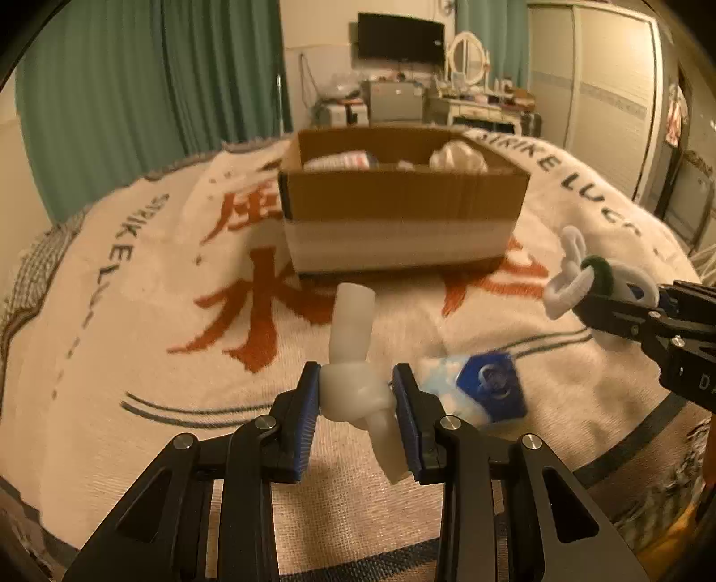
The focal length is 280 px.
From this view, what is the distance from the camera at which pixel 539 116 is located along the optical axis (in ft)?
5.306

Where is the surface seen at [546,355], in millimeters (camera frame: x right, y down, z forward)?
(160, 45, 187)

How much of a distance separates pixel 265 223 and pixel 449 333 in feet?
0.889

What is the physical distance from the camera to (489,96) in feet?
5.282

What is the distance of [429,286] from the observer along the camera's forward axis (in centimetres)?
24.8

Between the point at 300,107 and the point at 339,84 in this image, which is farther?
the point at 300,107

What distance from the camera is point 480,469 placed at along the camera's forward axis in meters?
0.057

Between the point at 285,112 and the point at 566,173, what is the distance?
210.8 centimetres

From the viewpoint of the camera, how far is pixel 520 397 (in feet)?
0.479

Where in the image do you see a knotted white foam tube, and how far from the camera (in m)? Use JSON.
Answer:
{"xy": [351, 345], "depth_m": 0.121}

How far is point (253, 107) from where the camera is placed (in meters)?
1.670

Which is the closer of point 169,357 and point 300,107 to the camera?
point 169,357

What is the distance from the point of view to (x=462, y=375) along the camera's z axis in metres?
0.165

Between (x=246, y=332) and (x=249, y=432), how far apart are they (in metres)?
0.165

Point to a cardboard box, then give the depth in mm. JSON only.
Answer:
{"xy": [403, 211], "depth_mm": 199}

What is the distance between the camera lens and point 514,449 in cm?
6.8

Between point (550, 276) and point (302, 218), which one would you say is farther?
point (550, 276)

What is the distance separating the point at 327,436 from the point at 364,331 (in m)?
0.087

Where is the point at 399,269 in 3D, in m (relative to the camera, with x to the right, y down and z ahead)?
(0.040, -0.028, 0.242)
